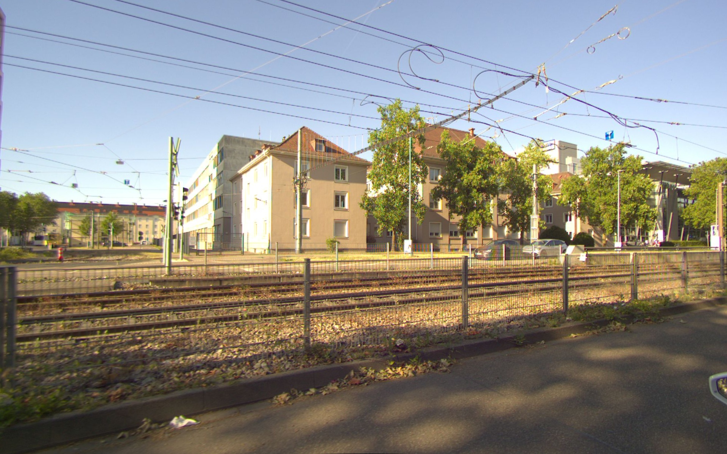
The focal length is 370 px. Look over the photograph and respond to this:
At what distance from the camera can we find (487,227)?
5612cm

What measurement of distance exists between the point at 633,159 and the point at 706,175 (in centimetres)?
3072

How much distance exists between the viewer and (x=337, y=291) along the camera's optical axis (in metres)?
9.34

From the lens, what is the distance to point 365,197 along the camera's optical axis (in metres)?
38.8

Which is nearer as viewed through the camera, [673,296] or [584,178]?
[673,296]

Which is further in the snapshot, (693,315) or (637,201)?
(637,201)

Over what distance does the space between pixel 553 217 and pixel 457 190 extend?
35913mm

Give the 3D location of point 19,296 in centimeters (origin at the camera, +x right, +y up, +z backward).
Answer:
(-709, -130, -762)

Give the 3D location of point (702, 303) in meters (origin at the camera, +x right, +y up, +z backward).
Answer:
(7.58, -1.60, -8.41)

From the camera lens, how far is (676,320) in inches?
264

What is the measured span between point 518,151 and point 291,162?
105 ft

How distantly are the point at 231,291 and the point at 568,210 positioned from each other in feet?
230

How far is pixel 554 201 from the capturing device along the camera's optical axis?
69149mm

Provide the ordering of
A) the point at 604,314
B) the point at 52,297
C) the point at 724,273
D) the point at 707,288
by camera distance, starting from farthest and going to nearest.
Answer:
the point at 724,273, the point at 707,288, the point at 52,297, the point at 604,314

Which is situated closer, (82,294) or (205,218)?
(82,294)

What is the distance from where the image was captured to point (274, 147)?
37220 mm

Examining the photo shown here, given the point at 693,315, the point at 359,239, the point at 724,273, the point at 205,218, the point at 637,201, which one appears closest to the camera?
the point at 693,315

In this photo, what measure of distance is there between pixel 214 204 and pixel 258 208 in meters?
29.8

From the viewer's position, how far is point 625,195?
54585mm

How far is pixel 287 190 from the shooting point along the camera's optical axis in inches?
1511

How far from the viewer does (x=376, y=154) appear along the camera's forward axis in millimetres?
40486

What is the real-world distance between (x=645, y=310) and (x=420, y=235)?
42.2m

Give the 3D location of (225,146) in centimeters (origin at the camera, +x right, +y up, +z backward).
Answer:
(-2301, 1314, -6112)
